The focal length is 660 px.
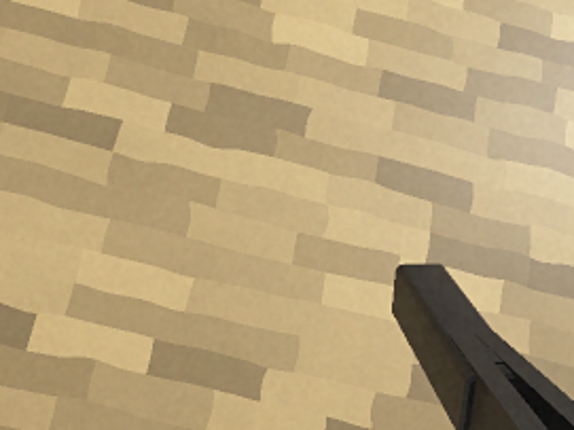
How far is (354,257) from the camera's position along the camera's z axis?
11.19 inches

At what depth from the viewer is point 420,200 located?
29.7cm

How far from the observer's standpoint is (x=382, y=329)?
0.282 meters

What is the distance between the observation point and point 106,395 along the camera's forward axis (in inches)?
9.80
